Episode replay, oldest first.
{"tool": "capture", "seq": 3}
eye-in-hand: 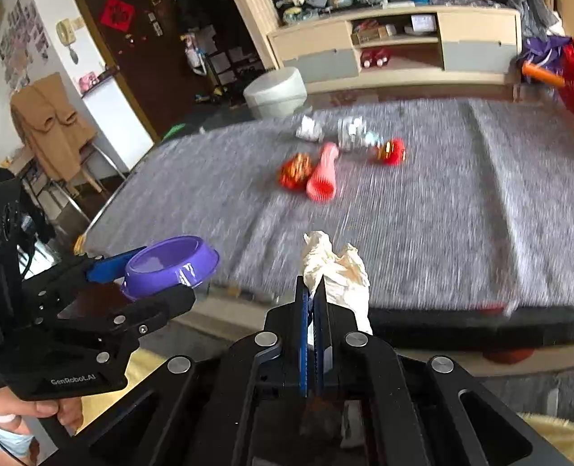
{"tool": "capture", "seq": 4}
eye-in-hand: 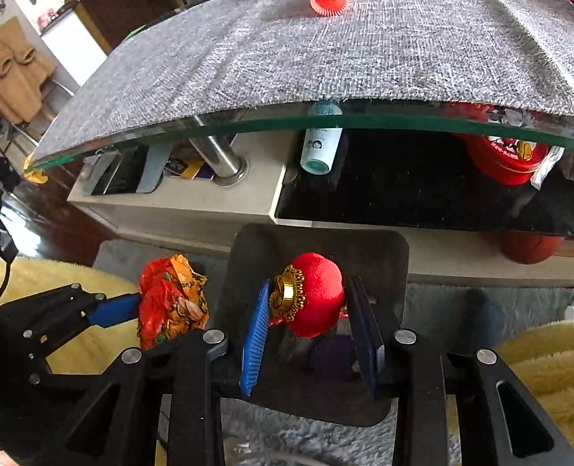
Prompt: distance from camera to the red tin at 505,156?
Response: Around 22.2cm.

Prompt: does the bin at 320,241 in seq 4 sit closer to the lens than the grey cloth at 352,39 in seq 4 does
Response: No

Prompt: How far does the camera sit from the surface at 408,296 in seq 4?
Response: Around 43.7cm.

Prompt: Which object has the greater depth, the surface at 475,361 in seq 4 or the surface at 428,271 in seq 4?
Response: It's the surface at 428,271 in seq 4.

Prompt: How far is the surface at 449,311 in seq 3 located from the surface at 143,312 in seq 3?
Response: Approximately 23.4cm.

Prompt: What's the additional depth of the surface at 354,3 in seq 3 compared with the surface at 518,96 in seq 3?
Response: Roughly 30.4cm.

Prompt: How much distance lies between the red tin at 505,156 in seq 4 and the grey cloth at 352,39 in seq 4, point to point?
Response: The distance is about 20.6cm.

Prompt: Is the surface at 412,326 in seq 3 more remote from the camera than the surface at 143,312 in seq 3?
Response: Yes

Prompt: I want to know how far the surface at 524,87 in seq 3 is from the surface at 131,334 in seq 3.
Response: I'd say 178.4cm.

